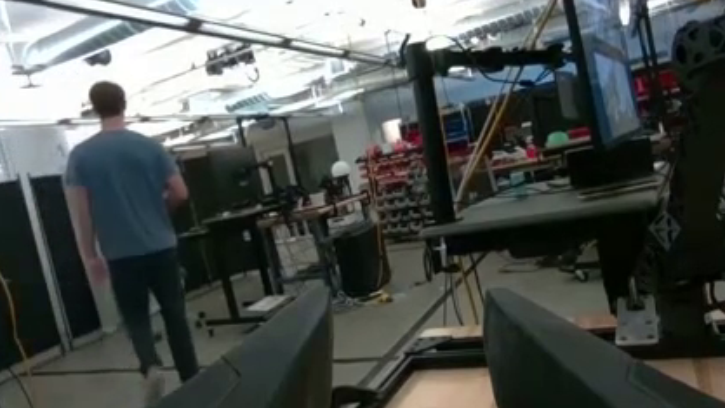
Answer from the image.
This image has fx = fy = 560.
[request] Depth of the spot at 706,377 from the viewer?
Options: 0.64 m | 0.91 m
[reply] 0.64 m
[request] Give the depth of the spot at 259,188 relative to the camera.
Options: 36.91 m | 5.20 m | 19.21 m | 10.00 m
[reply] 5.20 m
[request] is the camera less than 0.4 m away from the spot at 717,337
Options: No | Yes
[reply] No
[request] Can you tell me whether the spot at 199,108 or the spot at 115,230 is closer to the camera?
Options: the spot at 115,230 | the spot at 199,108
[reply] the spot at 115,230
[request] The spot at 346,110 is how far from the camera?
Options: 0.59 m | 1.25 m | 5.51 m | 2.62 m
[reply] 5.51 m
[request] From the spot at 199,108, how far is the spot at 259,188?
Options: 1.10 m | 0.70 m
[reply] 1.10 m
